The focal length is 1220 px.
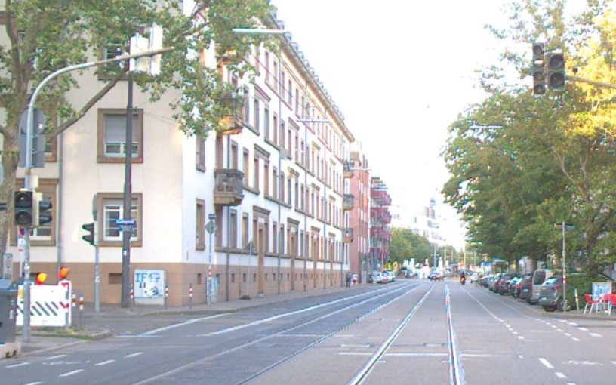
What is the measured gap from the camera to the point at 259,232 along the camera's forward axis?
225ft

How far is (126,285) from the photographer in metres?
49.7

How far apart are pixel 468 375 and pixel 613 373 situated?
2.29 metres

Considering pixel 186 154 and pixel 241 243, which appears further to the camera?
pixel 241 243

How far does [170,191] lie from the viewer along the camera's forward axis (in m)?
49.8

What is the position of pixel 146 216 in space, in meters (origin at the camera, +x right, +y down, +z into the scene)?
(-6.36, 0.91, 49.80)

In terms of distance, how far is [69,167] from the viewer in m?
50.2

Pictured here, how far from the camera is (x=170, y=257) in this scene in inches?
1952

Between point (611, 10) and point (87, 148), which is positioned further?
point (87, 148)

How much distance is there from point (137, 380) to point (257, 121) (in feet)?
169

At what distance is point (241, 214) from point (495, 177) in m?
15.8

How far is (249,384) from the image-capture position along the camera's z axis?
15.2m

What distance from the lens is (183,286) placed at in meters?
49.5

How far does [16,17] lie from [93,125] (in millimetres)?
7078

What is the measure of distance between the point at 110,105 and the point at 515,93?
52.9 ft

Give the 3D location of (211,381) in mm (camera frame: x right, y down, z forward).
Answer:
(-1201, 2269, 15535)

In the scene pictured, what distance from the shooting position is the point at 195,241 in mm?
50731

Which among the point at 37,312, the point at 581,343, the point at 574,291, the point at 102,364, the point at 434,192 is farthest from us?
the point at 434,192

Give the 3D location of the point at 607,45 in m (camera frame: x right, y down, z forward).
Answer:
(12.37, -5.84, 49.82)

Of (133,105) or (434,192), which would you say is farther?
(434,192)

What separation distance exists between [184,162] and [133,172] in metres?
3.75

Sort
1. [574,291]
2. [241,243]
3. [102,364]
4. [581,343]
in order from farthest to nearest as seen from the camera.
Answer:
[241,243] → [574,291] → [581,343] → [102,364]

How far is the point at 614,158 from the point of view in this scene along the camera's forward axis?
154 feet
